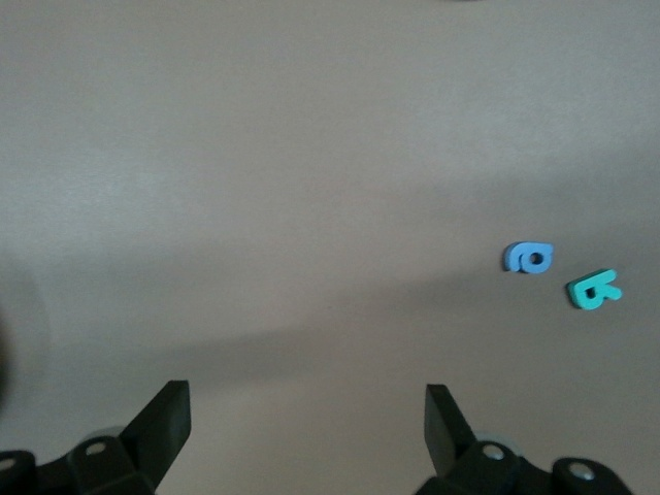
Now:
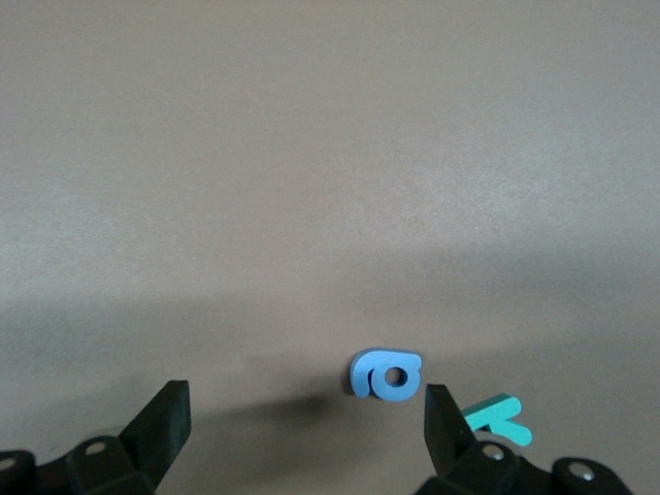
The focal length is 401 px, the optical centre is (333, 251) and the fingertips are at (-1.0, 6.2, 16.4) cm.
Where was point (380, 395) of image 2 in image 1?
[526, 270]
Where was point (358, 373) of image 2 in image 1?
[512, 257]
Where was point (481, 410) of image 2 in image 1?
[588, 279]
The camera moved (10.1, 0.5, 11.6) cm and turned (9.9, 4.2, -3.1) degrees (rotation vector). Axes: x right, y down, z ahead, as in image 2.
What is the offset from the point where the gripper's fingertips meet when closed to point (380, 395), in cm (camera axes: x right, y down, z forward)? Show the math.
Same point in image 1: (526, 270)
Lens distortion: small
Corrected for the turn = (526, 270) rotated by (-9.9, -4.2, 3.1) degrees = (492, 349)
Shift in x = 492 − 380 = 112 px
Pixels from centre = 492 − 333 = 159 px
Depth = (focal length × move right − pixels from centre × move ahead) / shift = (401 × 10.1 − 159 × 11.6) / 112 = (4050.1 − 1844.4) / 112 = 2205.7 / 112 = 19.7 cm
Right of the camera = (x − centre x) × depth / focal length = (380 − 333) × 19.7 / 401 = 2.3 cm
Down from the camera = (y − centre y) × depth / focal length = (395 − 251) × 19.7 / 401 = 7.1 cm
Offset = (right, down, depth) − fingertips = (2.3, 7.1, 19.7) − (-1.0, 6.2, 16.4) = (3.3, 0.9, 3.3) cm
Would the fingertips close on that exact spot? no
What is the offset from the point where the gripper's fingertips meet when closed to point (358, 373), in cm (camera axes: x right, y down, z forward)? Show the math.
Same point in image 1: (512, 257)
Lens distortion: small
Corrected for the turn = (512, 257) rotated by (-9.9, -4.2, 3.1) degrees = (478, 335)
Shift in x = 478 − 358 = 120 px
Pixels from centre = 478 − 333 = 145 px
Depth = (focal length × move right − pixels from centre × move ahead) / shift = (401 × 10.1 − 145 × 11.6) / 120 = (4050.1 − 1682) / 120 = 2368.1 / 120 = 19.7 cm
Right of the camera = (x − centre x) × depth / focal length = (358 − 333) × 19.7 / 401 = 1.2 cm
Down from the camera = (y − centre y) × depth / focal length = (373 − 251) × 19.7 / 401 = 6.0 cm
Offset = (right, down, depth) − fingertips = (1.2, 6.0, 19.7) − (-1.0, 6.2, 16.4) = (2.2, -0.2, 3.3) cm
Would the fingertips close on that exact spot? no
